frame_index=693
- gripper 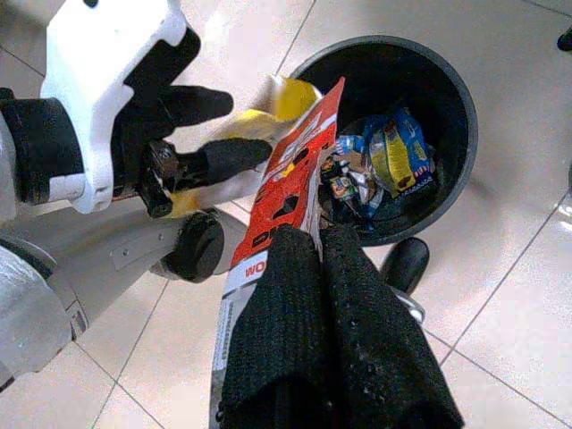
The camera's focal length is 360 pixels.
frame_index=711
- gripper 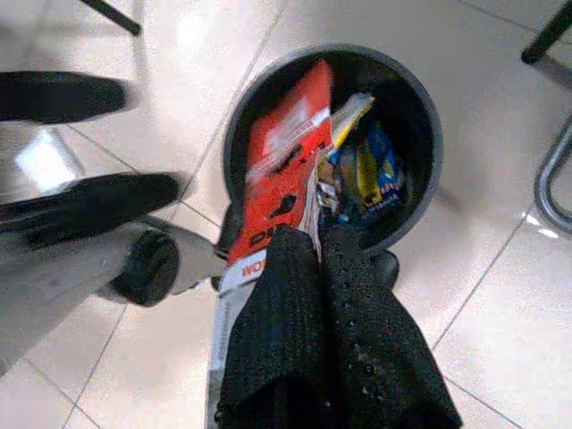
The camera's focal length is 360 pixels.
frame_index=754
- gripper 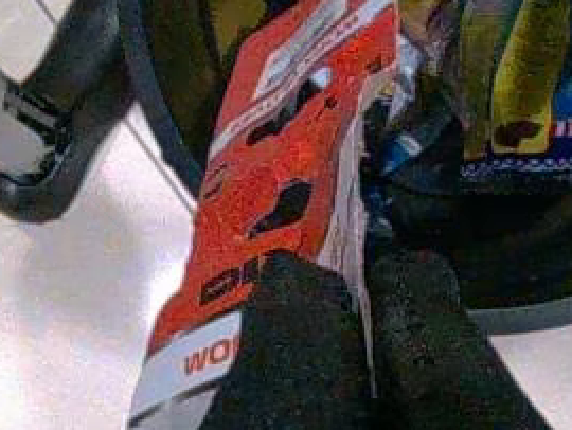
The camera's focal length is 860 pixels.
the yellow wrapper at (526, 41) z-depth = 441 millimetres
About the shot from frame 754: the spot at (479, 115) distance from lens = 457 millimetres
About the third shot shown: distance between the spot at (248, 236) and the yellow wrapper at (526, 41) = 342 millimetres
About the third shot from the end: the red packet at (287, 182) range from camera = 145 millimetres
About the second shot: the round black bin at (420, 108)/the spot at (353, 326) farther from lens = The round black bin at (420, 108)
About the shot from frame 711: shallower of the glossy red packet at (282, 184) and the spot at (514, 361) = The glossy red packet at (282, 184)
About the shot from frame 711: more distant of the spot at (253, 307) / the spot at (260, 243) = The spot at (260, 243)
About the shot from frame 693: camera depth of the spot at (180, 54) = 128 millimetres
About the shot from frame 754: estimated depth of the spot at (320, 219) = 121 millimetres
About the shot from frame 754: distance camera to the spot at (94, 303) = 609 millimetres
